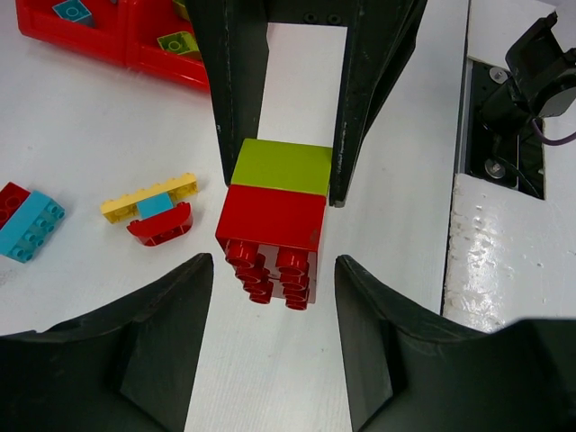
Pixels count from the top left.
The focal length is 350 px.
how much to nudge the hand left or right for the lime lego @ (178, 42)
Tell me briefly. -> 124 mm to the left, approximately.
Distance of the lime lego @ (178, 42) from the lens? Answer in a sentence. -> It's 420 mm away.
